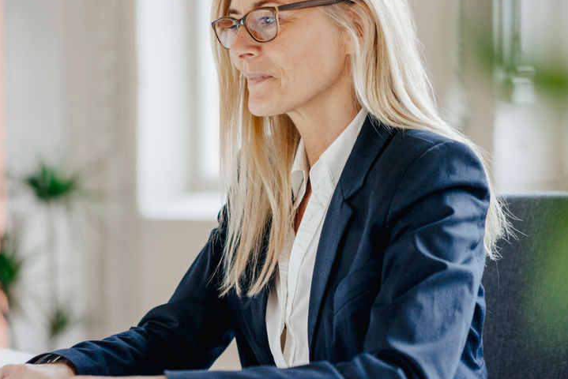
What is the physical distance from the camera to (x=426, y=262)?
42.9 inches

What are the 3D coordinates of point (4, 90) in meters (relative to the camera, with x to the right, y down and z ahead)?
(-1.35, -0.48, 5.05)

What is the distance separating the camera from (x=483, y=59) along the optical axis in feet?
0.77

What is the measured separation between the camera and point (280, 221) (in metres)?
1.48

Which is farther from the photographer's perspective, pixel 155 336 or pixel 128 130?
pixel 128 130

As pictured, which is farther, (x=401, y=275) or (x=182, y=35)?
(x=182, y=35)

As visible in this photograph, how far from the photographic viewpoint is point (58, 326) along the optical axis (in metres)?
4.24

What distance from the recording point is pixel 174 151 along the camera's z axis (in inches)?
167

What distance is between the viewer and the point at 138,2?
410 cm

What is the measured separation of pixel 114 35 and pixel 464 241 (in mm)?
3262

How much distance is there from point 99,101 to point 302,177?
2902mm

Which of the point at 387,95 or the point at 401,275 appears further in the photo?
the point at 387,95

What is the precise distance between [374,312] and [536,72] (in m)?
0.88

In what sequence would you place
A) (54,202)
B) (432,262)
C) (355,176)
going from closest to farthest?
(432,262) < (355,176) < (54,202)

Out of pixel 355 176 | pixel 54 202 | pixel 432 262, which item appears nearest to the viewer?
pixel 432 262

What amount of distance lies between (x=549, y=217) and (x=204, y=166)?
2944 millimetres

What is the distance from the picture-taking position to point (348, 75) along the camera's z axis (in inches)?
57.6

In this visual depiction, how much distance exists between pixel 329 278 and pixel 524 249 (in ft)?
1.10

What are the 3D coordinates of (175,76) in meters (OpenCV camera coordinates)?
(-0.44, -0.46, 4.21)

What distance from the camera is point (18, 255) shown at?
15.2 ft

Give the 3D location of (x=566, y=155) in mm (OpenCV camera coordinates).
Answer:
(65, -8, 244)

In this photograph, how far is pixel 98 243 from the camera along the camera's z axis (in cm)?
434

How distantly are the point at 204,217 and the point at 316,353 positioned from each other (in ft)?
8.58
